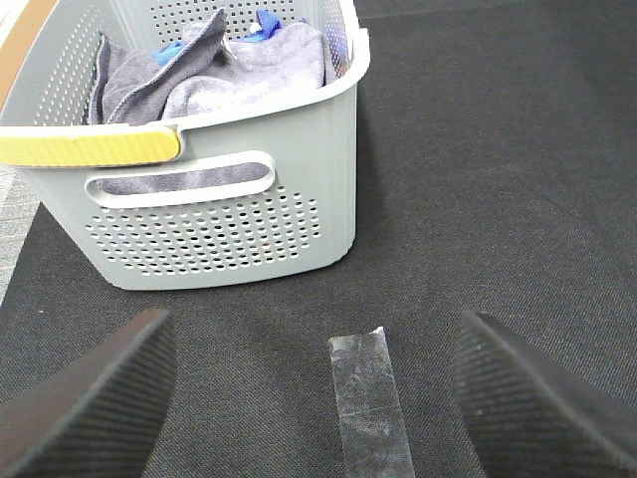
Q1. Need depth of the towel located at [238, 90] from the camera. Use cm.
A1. Around 45.6 cm.

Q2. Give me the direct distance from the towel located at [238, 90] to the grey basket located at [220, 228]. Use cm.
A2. Around 15.5 cm.

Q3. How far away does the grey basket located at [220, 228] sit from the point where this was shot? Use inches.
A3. Around 14.4 in.

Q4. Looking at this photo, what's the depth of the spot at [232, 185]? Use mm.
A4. Around 333 mm.

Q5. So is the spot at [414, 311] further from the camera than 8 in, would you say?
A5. Yep.

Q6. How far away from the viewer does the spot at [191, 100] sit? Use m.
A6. Around 0.435 m.

